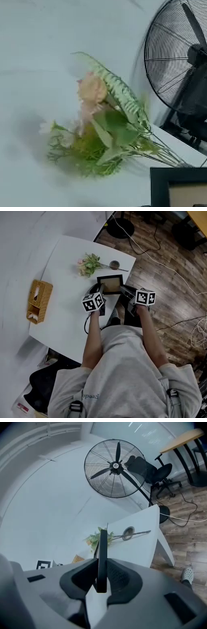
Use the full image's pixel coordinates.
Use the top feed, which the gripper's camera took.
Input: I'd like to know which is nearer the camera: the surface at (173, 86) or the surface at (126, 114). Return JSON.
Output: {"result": "surface at (126, 114)"}
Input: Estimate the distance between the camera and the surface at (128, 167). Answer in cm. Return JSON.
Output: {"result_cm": 20.8}
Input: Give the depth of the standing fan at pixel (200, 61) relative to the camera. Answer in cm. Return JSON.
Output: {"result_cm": 72.7}
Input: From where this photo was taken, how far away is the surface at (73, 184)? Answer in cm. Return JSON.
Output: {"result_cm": 16.7}
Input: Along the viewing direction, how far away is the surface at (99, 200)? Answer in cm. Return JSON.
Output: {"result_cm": 15.2}
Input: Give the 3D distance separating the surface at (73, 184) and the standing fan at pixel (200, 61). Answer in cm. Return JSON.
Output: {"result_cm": 87.0}
